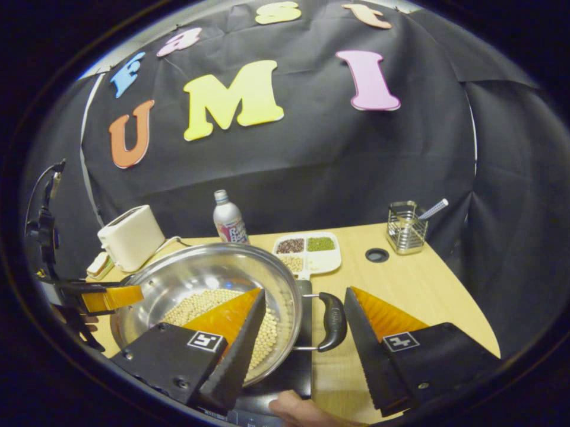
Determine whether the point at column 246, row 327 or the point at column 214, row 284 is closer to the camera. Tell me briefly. Going with the point at column 246, row 327.
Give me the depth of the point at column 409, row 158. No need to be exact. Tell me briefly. Depth: 500 mm.
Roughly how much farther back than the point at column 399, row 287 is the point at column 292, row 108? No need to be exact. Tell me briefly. Roughly 240 mm farther from the camera.
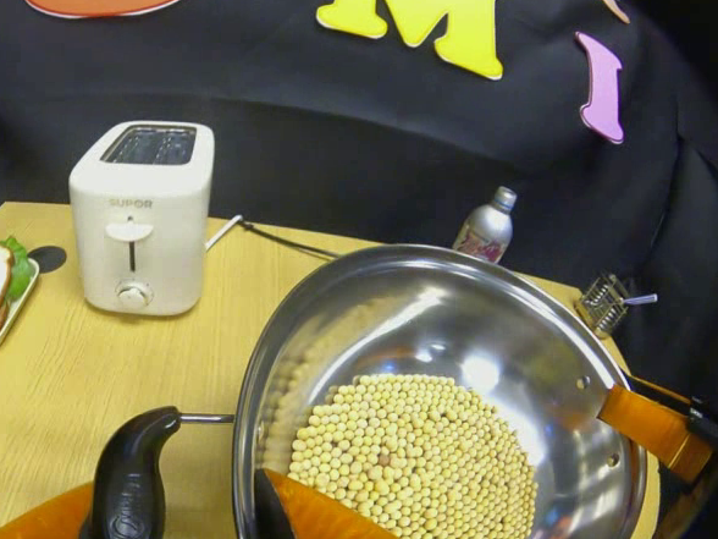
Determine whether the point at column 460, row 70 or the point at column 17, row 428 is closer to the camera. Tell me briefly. Going with the point at column 17, row 428.
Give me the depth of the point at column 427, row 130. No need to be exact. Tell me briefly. Depth: 632 mm.
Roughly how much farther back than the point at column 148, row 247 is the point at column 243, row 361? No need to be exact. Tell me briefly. Roughly 51 mm farther from the camera.
